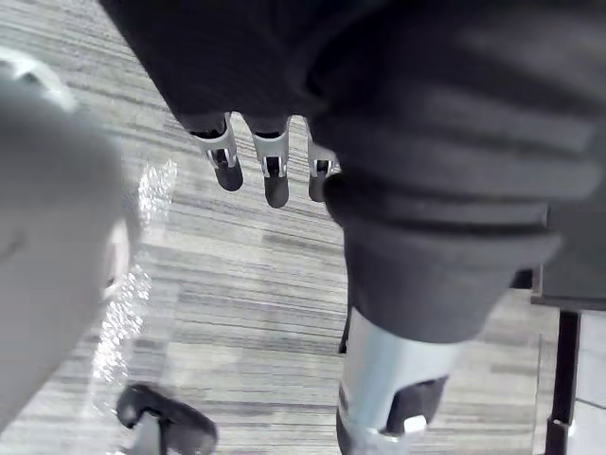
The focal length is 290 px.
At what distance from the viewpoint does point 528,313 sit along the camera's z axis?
0.809m

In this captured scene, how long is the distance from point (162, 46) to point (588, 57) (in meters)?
0.080

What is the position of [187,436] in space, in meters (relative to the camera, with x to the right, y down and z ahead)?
(-0.211, 0.342, 0.487)

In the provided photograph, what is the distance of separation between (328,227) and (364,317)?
0.527 m

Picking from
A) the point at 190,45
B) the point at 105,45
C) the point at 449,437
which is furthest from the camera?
the point at 449,437

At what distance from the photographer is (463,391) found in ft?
2.363

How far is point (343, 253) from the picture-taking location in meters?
0.607

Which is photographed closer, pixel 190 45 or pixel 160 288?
pixel 190 45

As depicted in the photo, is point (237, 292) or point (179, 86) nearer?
point (179, 86)

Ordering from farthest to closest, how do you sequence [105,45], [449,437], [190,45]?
[449,437]
[105,45]
[190,45]

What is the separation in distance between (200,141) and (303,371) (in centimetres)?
55.3

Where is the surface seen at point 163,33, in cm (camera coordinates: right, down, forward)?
(-3.2, -4.4, 6.1)

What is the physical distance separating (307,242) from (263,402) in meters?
0.326

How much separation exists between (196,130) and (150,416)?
1.738 ft

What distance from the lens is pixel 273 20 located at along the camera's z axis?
0.170 ft

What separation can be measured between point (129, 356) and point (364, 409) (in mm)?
517

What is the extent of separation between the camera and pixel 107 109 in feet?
1.468

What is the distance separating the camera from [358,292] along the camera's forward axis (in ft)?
0.233

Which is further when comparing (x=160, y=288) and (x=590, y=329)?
(x=590, y=329)

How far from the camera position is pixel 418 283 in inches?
2.43

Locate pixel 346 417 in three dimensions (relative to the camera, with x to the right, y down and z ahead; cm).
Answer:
(1.1, 5.7, 9.0)

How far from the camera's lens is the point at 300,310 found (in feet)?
1.896

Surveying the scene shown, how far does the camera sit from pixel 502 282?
63mm
